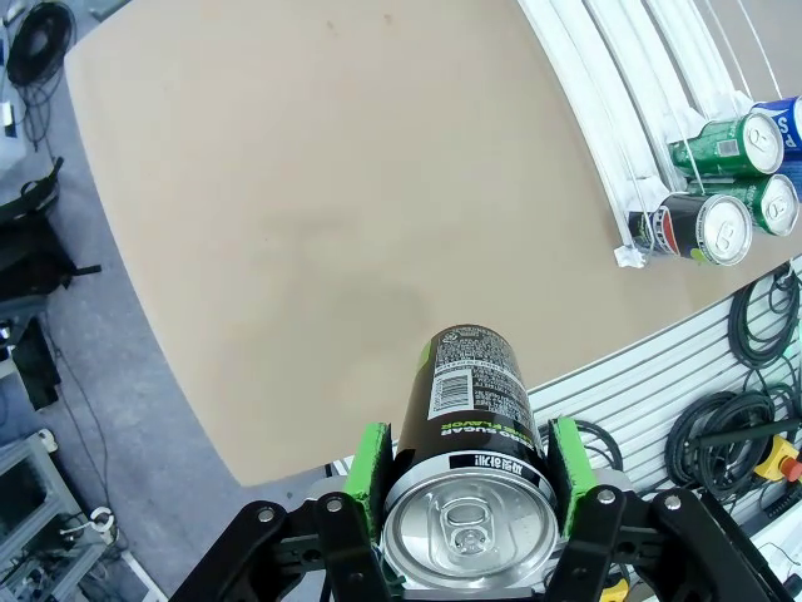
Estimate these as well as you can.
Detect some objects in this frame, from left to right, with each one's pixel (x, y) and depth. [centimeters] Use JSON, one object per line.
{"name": "black coiled cable", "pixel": [614, 457], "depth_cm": 63.2}
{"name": "white can rack", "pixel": [638, 78], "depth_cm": 38.0}
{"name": "black coiled cable", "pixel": [727, 472], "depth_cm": 61.5}
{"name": "green soda can", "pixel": [751, 144], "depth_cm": 26.8}
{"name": "black coiled cable", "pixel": [753, 351], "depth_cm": 58.5}
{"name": "green soda can", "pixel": [772, 202], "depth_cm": 27.4}

